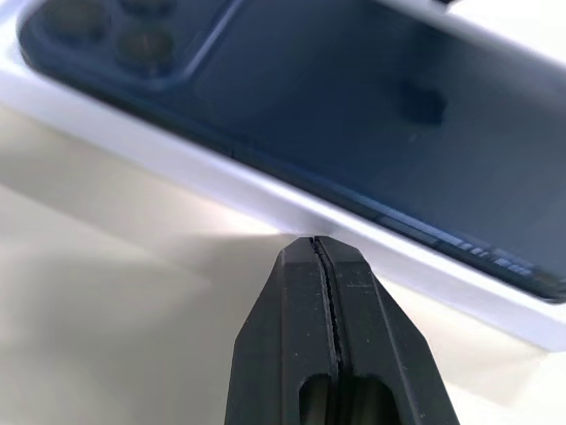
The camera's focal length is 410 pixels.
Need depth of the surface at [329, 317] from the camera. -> 6.4 cm
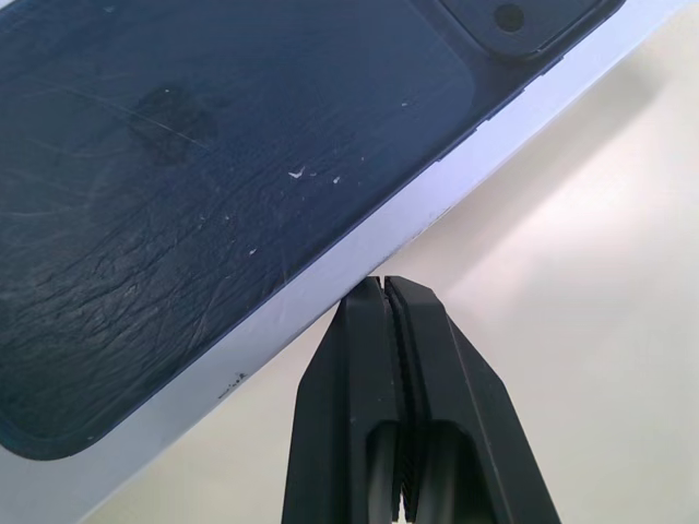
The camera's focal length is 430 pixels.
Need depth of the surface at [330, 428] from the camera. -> 6.2 cm
